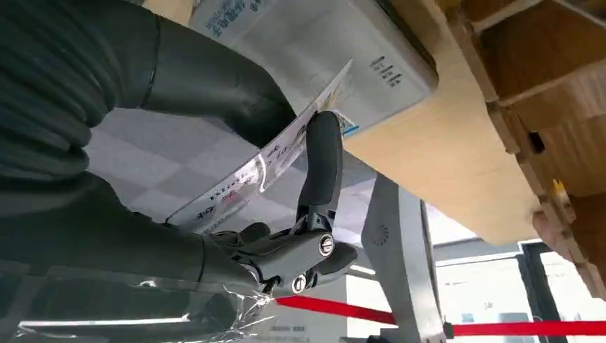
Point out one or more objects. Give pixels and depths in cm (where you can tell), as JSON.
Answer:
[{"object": "card", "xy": [265, 165]}, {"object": "white sensor", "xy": [336, 52], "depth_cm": 15.5}]

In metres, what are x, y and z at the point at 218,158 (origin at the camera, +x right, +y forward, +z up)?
(-0.544, 2.023, 0.086)

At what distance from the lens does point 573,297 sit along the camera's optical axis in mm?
2980

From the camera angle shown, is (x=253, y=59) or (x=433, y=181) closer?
(x=253, y=59)

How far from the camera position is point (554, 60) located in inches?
3.94

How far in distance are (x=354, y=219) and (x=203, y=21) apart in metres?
2.780

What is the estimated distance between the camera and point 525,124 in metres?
0.156

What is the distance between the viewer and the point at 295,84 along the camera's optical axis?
175 mm

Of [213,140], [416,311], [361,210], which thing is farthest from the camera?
[361,210]

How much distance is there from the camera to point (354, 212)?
267.7 cm

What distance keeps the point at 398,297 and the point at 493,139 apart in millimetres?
1071

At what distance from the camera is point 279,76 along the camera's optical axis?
17.0 cm

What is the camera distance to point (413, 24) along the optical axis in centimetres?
16.8

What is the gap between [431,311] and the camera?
1.244 metres

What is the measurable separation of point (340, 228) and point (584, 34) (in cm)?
308.0

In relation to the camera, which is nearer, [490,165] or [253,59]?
[253,59]

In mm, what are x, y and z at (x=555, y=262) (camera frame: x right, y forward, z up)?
(2561, 3120, -928)

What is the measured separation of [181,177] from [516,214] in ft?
7.271
